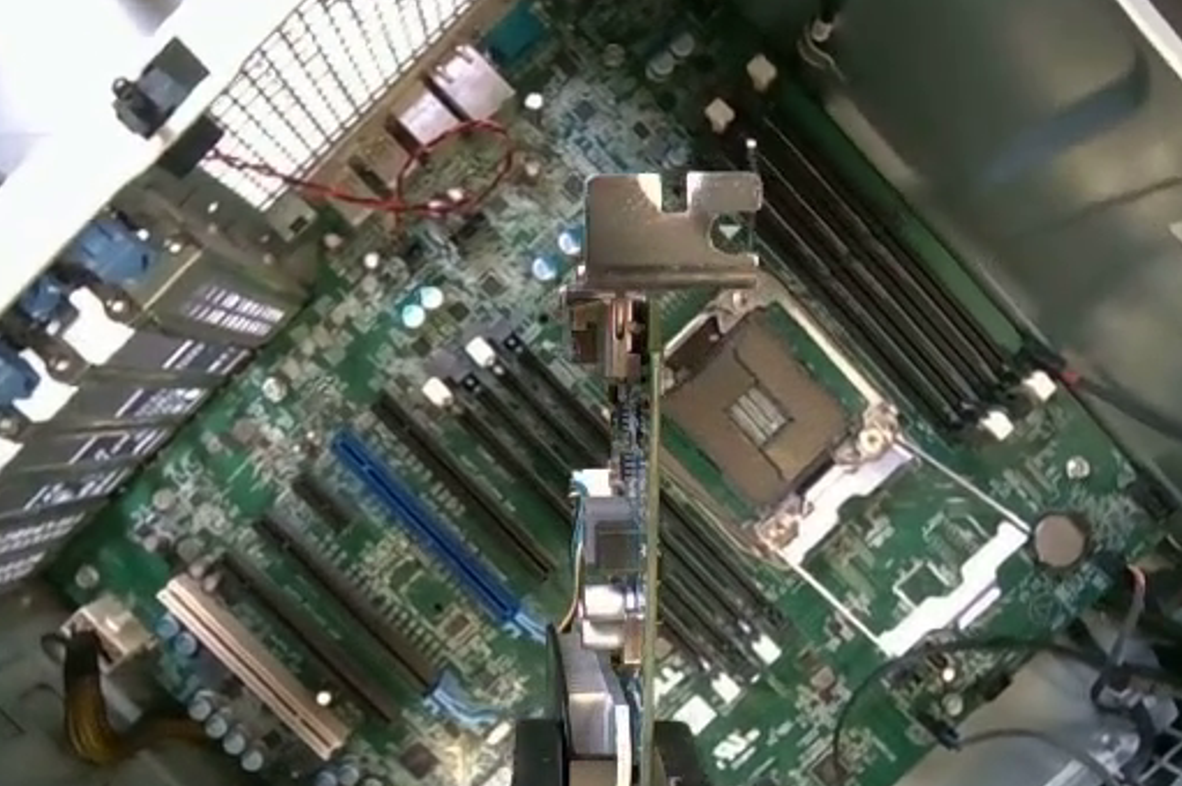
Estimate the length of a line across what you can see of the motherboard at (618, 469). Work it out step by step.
Real size ≈ 31.0 cm
Edge pixels: (285, 775), (906, 207)
Apparent size = sqrt((906 - 285)^2 + (775 - 207)^2) = 842 px
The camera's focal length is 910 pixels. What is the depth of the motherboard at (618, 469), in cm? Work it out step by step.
Distance = focal length * real size / apparent size = 910 * 31.0 / 842 = 33.5 cm
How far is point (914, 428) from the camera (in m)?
0.33
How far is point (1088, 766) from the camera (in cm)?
36.0
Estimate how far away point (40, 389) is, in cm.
22.4
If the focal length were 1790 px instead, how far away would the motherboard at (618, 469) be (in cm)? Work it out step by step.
Distance = focal length * real size / apparent size = 1790 * 31.0 / 842 = 65.9 cm
